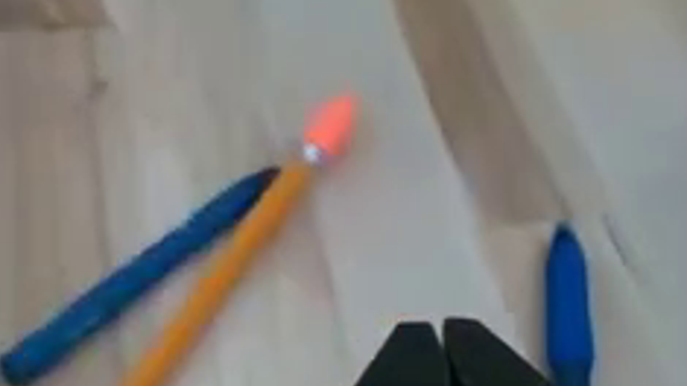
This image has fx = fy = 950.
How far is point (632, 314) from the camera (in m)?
0.250
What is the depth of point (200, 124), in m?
0.268
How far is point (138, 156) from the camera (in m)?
0.257
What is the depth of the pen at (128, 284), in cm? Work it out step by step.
True size ≈ 8.9 cm
Edge pixels: (1, 382), (280, 169)
Size in pixels = sqrt((280 - 1)^2 + (382 - 169)^2) = 351 px
Depth = focal length * true size / size in pixels = 950 * 8.9 / 351 = 24.1 cm
